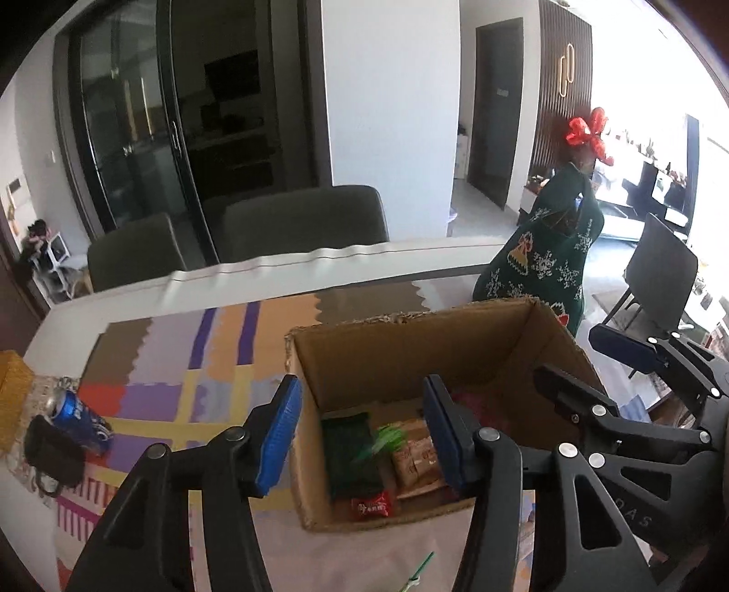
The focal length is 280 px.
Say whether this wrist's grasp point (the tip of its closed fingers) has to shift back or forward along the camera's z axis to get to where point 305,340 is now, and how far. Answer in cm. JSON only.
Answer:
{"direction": "forward", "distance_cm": 8.4}

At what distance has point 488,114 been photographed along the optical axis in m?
2.451

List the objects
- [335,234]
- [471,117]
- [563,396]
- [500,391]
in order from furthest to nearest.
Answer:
[471,117], [335,234], [500,391], [563,396]

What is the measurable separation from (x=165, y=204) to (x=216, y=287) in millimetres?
1201

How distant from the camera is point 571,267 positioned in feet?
0.936

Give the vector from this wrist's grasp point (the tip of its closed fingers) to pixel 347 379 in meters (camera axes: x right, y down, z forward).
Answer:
(-0.013, 0.032, 0.130)

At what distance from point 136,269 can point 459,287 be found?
825 mm

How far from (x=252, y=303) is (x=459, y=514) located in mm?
441

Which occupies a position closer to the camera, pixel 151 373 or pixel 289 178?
pixel 151 373

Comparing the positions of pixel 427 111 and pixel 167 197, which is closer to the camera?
pixel 427 111

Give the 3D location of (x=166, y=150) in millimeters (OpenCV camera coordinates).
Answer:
(-998, -818, 1000)

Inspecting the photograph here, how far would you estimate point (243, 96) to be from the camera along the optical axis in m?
2.357

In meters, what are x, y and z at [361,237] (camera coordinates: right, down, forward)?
(0.001, -0.158, 0.601)

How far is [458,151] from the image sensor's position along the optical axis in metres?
2.867

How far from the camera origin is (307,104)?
967 mm

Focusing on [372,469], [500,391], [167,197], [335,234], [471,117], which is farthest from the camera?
[471,117]

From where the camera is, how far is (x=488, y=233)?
6.911 feet

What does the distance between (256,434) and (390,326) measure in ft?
0.501

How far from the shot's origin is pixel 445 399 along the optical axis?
94mm

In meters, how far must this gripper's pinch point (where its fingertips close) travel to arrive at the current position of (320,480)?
0.133

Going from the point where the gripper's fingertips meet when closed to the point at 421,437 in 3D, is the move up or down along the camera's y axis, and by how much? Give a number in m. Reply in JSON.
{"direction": "down", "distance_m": 0.092}

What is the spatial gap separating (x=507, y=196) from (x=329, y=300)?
106.25 inches

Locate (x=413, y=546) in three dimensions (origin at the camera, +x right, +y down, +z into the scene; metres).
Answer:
(0.051, 0.232, 0.197)

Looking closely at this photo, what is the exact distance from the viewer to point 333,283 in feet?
1.636

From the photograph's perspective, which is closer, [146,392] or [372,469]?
[372,469]

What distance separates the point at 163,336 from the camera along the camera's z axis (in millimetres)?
410

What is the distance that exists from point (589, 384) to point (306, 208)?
1.898 ft
